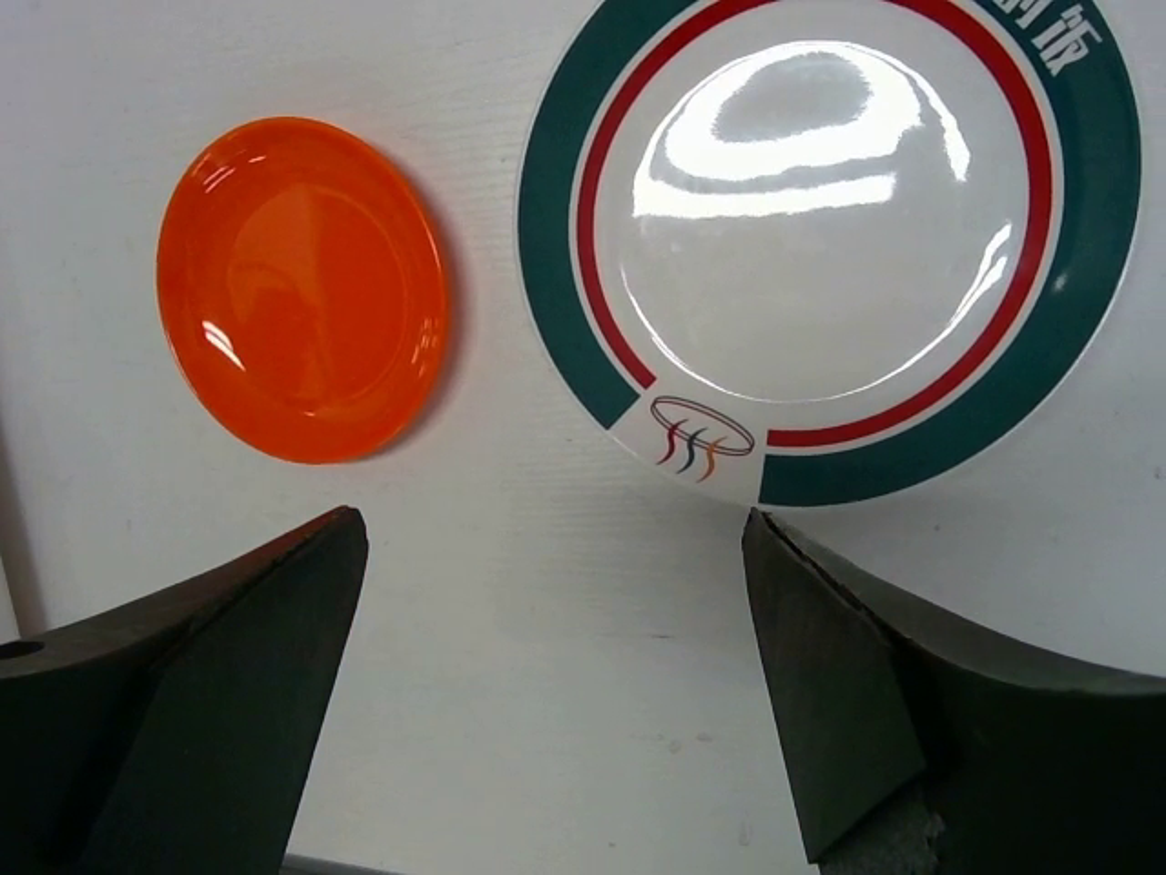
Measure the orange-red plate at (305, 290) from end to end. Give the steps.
Real span ≈ 15.1 cm
Edge pixels: (237, 128), (367, 453)
Span in pixels = √((367 − 237)² + (453 − 128)²) = 350 px
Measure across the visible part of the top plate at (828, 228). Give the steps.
Real span ≈ 19.6 cm
Edge pixels: (520, 253), (1126, 253)
Span in pixels = 1126 − 520 = 606 px
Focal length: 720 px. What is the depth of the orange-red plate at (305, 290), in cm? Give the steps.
Distance from the camera = focal length × real span / span in pixels = 720 × 15.1 / 350 = 31.1 cm
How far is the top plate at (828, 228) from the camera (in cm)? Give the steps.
Distance from the camera = focal length × real span / span in pixels = 720 × 19.6 / 606 = 23.3 cm
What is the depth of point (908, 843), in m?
0.078
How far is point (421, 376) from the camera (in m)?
0.311
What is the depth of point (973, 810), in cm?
6.5
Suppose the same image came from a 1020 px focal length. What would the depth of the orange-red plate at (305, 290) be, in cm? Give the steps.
Distance from the camera = focal length × real span / span in pixels = 1020 × 15.1 / 350 = 44.0 cm
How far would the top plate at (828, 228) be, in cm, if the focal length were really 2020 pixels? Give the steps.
Distance from the camera = focal length × real span / span in pixels = 2020 × 19.6 / 606 = 65.3 cm
